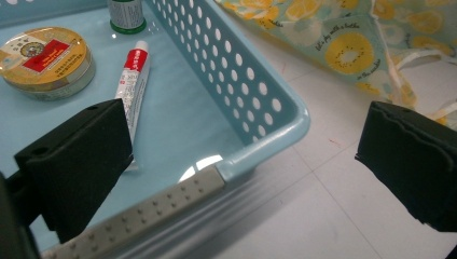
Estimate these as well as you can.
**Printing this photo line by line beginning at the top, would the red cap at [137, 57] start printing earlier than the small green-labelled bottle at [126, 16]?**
no

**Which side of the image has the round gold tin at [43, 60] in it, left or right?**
left

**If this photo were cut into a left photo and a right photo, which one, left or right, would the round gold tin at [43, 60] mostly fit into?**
left

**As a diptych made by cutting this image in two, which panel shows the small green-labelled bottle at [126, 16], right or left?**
left

